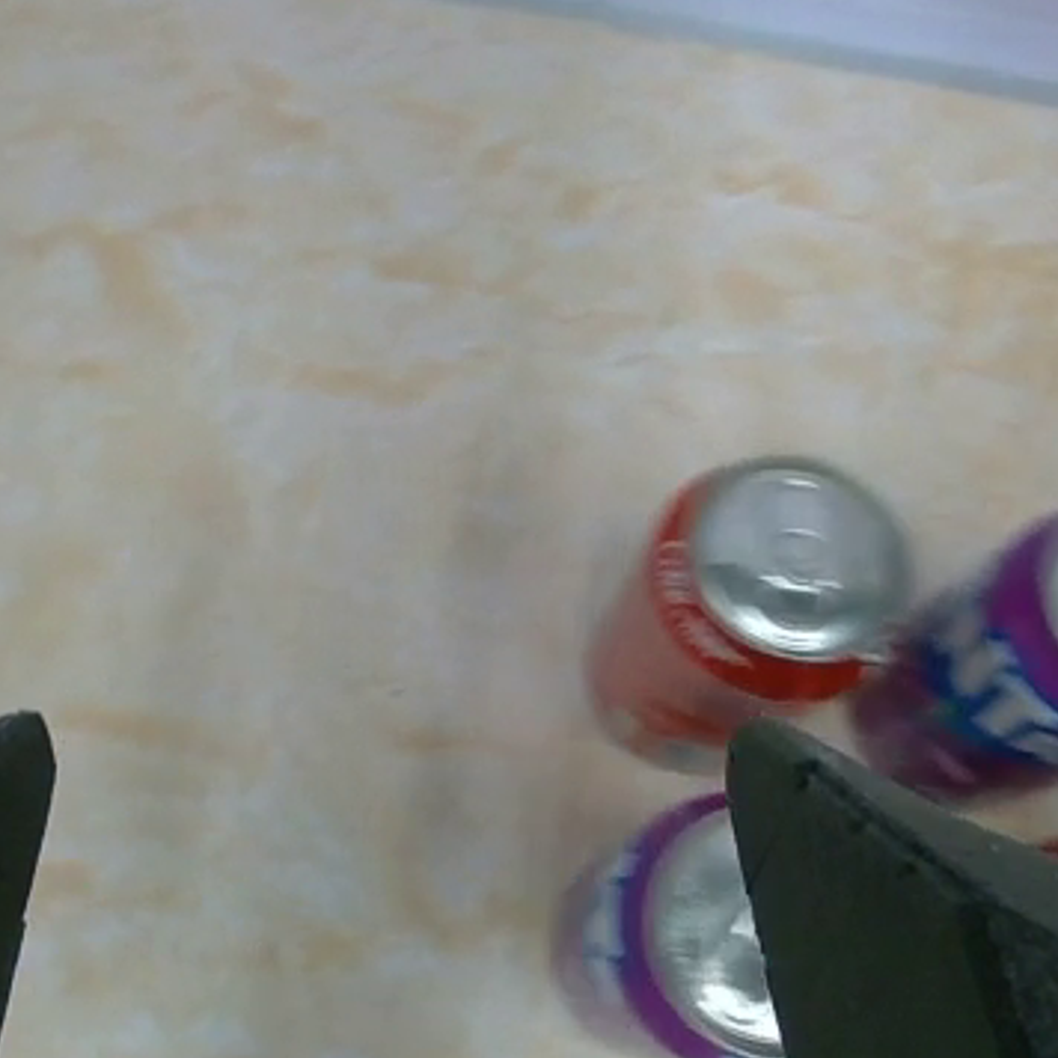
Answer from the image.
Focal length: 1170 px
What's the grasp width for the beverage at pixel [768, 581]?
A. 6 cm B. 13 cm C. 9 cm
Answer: A
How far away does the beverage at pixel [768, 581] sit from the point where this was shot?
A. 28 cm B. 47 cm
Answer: A
